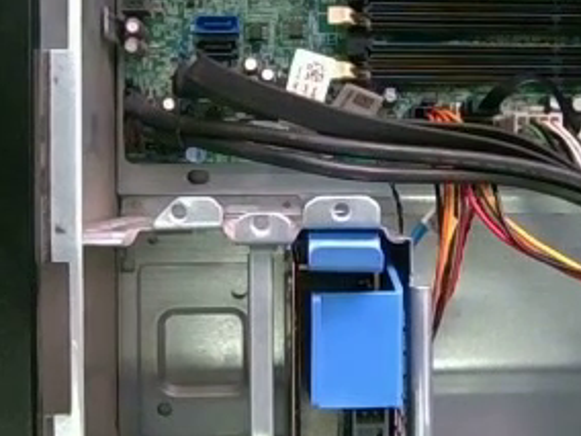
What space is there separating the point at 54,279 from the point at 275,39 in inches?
6.86

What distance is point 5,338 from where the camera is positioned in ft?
0.544

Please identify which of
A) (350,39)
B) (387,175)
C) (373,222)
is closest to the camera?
(373,222)

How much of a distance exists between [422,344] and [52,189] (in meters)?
0.092

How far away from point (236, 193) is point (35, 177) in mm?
163

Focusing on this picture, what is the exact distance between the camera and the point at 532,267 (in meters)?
0.339

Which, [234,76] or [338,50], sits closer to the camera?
[234,76]

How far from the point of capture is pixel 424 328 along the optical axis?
0.194 m

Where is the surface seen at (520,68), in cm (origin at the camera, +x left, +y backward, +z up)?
(-9.1, -31.2, 5.9)

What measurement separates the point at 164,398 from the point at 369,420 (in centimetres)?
16.6

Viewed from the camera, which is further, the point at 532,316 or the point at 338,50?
the point at 532,316

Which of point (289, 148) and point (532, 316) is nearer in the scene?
point (289, 148)

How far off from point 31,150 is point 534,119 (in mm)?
196

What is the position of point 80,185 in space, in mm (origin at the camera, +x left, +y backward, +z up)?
(44, -172, 7)

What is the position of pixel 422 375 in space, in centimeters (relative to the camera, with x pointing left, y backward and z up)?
(-3.2, -19.3, -3.7)

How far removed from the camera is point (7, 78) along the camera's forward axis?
16.4 centimetres

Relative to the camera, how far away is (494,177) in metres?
0.259

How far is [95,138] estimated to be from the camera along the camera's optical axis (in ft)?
0.927

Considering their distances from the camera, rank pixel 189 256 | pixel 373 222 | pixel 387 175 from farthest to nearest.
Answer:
pixel 189 256 > pixel 387 175 > pixel 373 222

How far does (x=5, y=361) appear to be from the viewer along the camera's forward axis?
0.166 m

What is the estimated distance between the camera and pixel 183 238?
335mm

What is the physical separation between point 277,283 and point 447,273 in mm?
96

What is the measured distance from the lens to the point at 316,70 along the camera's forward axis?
0.250 metres
